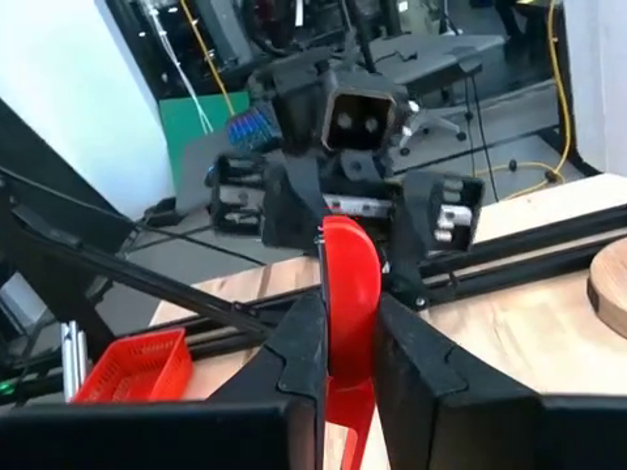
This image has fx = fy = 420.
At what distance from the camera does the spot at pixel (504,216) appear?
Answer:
24.5 inches
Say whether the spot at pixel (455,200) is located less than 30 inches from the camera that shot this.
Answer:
yes
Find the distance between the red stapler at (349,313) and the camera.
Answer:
3.9 inches
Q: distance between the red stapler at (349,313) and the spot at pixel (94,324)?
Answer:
21.4 inches
